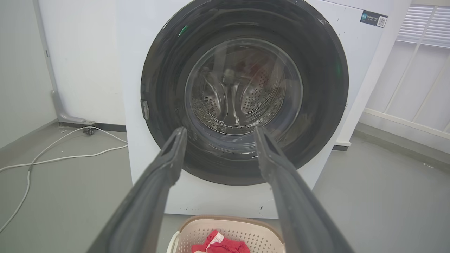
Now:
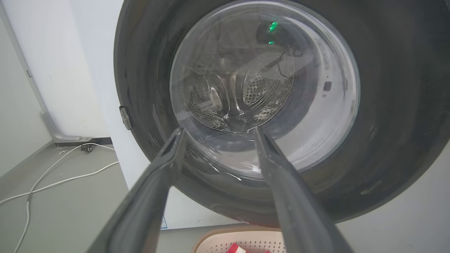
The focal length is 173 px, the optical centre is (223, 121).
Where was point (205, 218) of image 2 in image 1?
[193, 206]
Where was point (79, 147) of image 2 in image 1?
[82, 129]
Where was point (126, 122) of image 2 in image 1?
[146, 113]
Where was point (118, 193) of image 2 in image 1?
[115, 176]
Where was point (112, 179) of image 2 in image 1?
[110, 163]
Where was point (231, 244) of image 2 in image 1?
[212, 230]
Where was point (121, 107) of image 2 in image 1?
[142, 100]
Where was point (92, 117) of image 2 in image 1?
[99, 103]
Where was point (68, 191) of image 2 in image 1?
[68, 168]
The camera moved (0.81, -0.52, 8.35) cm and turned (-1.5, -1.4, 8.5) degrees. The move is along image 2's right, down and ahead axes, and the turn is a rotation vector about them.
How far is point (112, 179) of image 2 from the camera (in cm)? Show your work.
In image 1: (110, 163)
Lens distortion: small
With the camera's turn undone = (110, 163) rotated by (1.5, 1.4, -8.5) degrees = (124, 173)
Shift in x = 124 − 112 = 12 px
Pixels from centre = 124 − 223 = -99 px
Depth = (focal length × move right − pixels from centre × move ahead) / shift = (173 × 0.81 − (-99) × 8.35) / 12 = (140.13 − (-826.65)) / 12 = 966.78 / 12 = 80.6 cm
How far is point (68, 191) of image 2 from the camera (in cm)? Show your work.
In image 1: (68, 168)
Lens distortion: too large to triangulate
Estimated depth ≈ 75.4 cm
